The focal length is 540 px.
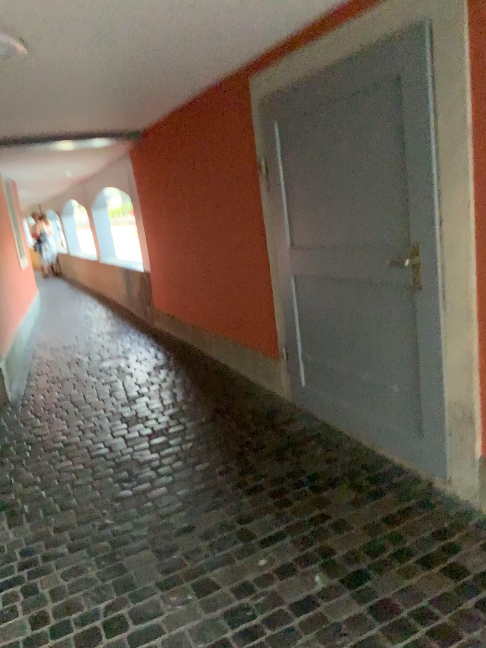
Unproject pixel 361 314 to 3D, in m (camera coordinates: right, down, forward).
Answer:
(0.60, -0.01, 2.67)

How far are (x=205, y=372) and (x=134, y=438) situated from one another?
1.15 m

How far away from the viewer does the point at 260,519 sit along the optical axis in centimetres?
234

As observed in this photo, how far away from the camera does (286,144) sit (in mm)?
2973

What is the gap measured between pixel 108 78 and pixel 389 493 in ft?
8.58

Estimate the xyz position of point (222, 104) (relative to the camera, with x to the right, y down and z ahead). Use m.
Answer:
(-0.13, -1.43, 3.61)

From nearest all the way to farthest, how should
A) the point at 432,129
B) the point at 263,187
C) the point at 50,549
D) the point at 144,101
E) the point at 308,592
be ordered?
1. the point at 308,592
2. the point at 432,129
3. the point at 50,549
4. the point at 263,187
5. the point at 144,101

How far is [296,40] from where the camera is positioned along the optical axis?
8.86 ft

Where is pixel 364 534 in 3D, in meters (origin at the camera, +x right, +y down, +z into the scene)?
(0.49, 0.88, 2.16)

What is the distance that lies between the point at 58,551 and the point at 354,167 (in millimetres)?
2139

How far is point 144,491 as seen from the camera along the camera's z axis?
2.67m

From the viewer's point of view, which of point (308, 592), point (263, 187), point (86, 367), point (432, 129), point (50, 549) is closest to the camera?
point (308, 592)

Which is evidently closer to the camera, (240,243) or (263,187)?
(263,187)

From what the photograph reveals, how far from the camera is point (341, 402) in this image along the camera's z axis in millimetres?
2975

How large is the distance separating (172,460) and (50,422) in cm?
116

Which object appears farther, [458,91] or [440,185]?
[440,185]

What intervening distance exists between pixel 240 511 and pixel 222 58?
7.65 feet

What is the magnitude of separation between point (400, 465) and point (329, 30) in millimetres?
2088

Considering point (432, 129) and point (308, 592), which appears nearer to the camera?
point (308, 592)

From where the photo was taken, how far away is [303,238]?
2998 millimetres

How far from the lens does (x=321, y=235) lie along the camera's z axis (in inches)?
112

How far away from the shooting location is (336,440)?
2.98 meters

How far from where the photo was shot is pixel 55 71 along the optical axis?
273 cm
